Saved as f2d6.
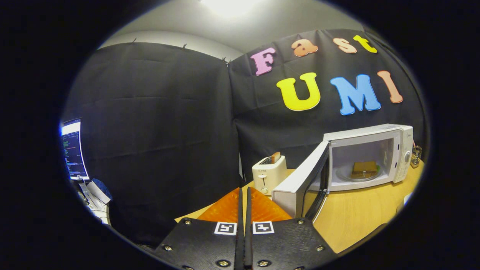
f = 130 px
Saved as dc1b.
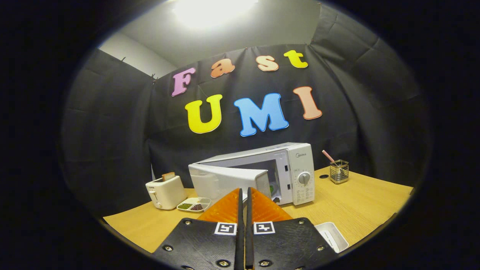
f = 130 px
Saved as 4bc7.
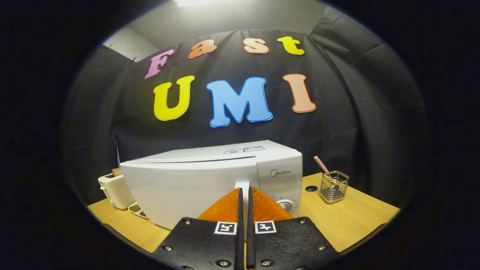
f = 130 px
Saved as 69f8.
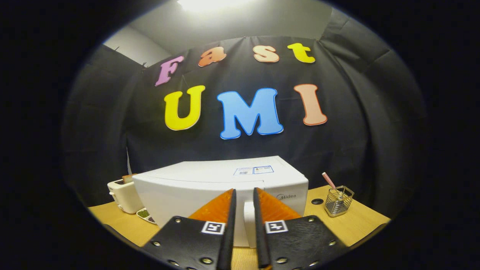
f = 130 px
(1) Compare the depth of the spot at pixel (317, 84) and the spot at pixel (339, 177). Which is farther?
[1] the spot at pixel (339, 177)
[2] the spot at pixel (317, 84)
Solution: 2
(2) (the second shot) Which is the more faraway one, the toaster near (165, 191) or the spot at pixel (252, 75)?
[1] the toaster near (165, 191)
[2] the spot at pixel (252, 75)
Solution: 2
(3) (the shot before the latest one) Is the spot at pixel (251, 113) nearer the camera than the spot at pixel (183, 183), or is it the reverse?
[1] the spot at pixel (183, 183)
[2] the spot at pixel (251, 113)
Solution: 1
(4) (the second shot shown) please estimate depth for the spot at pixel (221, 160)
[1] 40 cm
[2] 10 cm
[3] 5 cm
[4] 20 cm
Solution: 1
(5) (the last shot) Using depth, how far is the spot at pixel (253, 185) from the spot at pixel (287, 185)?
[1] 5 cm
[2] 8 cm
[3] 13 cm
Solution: 1
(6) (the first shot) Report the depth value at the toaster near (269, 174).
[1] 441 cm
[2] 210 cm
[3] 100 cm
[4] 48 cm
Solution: 4
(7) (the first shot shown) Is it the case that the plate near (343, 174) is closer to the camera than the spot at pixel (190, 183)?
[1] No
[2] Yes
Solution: 2
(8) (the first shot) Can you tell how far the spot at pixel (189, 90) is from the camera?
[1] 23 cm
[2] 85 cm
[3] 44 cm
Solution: 2
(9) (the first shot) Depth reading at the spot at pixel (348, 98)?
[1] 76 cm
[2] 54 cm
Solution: 2
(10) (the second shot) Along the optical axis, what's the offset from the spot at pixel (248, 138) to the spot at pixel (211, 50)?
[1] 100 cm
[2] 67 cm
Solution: 1
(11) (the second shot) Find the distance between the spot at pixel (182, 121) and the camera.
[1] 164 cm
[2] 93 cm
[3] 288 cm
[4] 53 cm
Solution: 2
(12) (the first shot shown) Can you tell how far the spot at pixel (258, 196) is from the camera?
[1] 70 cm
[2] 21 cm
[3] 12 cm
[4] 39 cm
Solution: 3
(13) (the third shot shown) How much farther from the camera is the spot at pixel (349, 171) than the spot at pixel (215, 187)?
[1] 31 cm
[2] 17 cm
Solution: 1
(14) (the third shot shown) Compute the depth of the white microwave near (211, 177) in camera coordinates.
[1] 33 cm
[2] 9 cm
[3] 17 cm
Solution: 3
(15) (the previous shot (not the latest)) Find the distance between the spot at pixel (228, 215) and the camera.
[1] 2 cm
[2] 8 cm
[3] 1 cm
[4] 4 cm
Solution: 2
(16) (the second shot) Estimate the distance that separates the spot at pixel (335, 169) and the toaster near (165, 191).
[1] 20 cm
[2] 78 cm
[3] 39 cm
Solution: 2
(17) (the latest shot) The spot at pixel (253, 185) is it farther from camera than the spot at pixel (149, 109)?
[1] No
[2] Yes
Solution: 1
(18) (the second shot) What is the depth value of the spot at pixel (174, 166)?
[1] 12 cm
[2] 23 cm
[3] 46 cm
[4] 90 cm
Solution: 4
